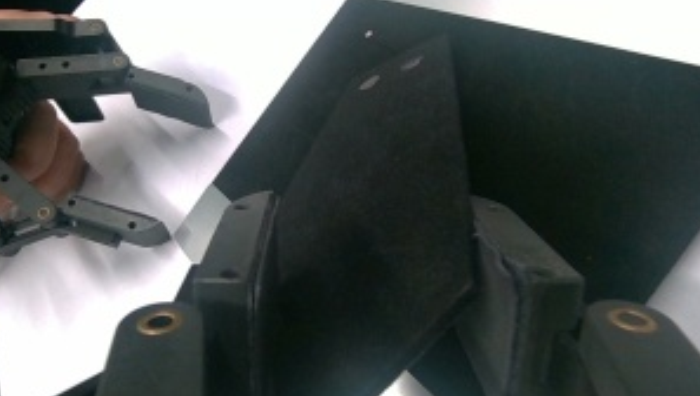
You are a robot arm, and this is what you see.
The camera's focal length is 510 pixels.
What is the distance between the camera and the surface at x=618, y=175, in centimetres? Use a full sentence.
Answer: The range from the camera to the surface at x=618, y=175 is 13.2 cm.
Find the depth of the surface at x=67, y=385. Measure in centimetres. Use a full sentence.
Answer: From the lens, the surface at x=67, y=385 is about 21.9 cm away.
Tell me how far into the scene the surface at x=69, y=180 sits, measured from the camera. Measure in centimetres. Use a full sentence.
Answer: Measured from the camera, the surface at x=69, y=180 is 27.6 cm away.
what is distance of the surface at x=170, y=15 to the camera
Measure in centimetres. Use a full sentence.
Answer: Seen from the camera, the surface at x=170, y=15 lies at a depth of 33.2 cm.
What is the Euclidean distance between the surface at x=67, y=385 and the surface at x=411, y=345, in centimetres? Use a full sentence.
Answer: The vector from the surface at x=67, y=385 to the surface at x=411, y=345 has a length of 20.4 cm.
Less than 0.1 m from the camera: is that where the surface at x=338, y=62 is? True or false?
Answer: false
